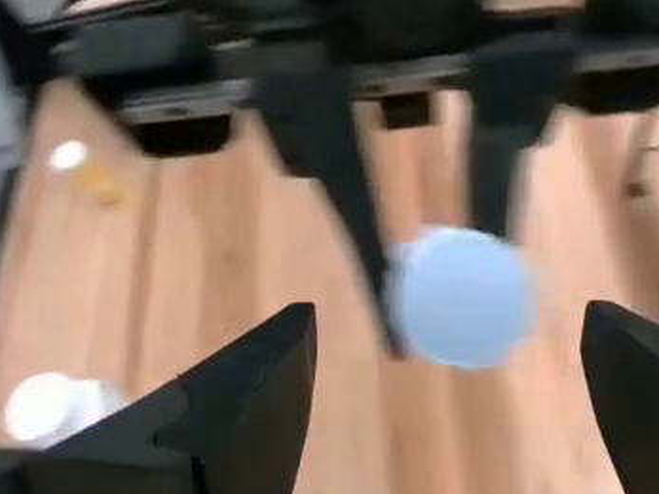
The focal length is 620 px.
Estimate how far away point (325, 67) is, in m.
0.16
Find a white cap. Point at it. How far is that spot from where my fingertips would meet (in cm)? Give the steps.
Where the fingertips would meet: at (454, 328), depth: about 10.9 cm
White cap: at (462, 297), depth: about 11.4 cm
Ahead = object depth - fingertip depth = 11.4 - 10.9 = 0.5 cm
Right of the fingertips: about 0.2 cm
Down from the fingertips: about -0.5 cm
Total distance = sqrt(ahead^2 + right^2 + down^2) = sqrt(0.5^2 + 0.2^2 + (-0.5)^2) = 0.7 cm
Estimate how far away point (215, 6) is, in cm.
58.2
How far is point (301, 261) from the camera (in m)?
0.48
